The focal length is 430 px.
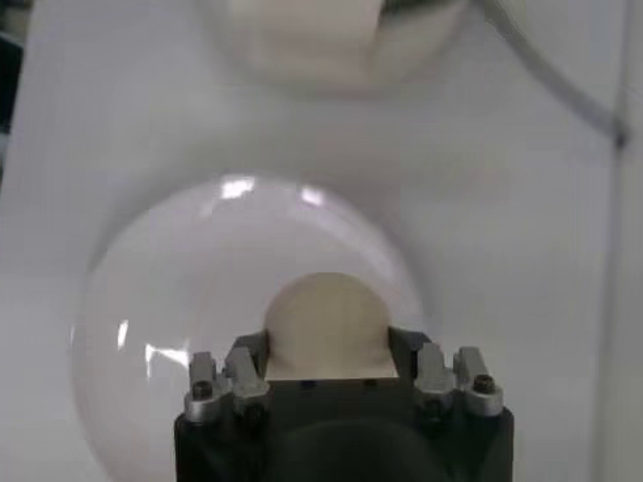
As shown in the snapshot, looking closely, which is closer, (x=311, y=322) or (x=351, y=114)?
(x=311, y=322)

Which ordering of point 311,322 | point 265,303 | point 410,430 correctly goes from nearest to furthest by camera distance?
point 410,430 < point 311,322 < point 265,303

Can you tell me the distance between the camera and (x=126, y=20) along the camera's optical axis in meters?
0.42

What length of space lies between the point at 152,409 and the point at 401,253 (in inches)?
10.64

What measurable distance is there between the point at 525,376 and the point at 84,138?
1.575ft

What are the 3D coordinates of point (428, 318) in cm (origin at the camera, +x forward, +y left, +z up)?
(41.1, -10.2, -7.4)

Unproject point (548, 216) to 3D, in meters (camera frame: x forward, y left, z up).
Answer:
(0.428, -0.225, 0.024)

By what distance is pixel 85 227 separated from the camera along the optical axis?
401mm

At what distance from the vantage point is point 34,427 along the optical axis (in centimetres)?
38.0

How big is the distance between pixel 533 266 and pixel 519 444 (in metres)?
0.17

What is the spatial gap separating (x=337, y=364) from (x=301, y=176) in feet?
0.78

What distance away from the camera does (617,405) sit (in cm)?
41.2

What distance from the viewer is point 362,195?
41.9cm

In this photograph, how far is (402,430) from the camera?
12.8cm

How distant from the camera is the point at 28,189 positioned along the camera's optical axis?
0.40 metres

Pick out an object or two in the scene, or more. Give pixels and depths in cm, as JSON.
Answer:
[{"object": "plate", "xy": [132, 328], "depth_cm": 38.5}]

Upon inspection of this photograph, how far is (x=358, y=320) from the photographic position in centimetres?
22.8

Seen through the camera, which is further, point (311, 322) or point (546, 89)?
point (546, 89)
